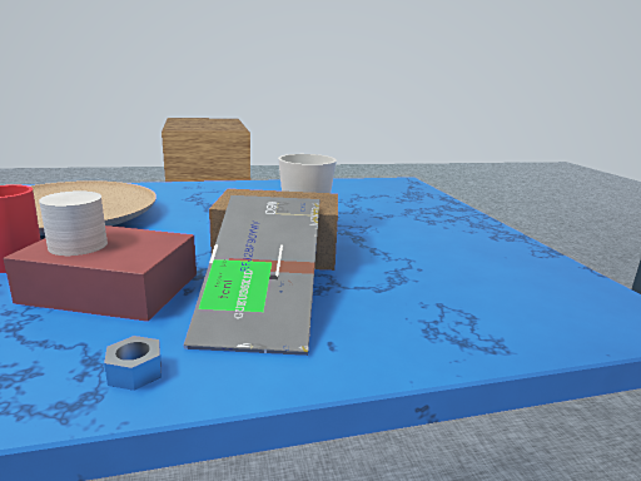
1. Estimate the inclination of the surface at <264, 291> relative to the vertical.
69 degrees
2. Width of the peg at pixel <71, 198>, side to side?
5 centimetres
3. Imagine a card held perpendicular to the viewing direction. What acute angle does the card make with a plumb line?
20 degrees
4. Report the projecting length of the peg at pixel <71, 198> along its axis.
4 centimetres
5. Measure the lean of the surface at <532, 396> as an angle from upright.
0 degrees
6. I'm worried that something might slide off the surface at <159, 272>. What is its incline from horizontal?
89 degrees
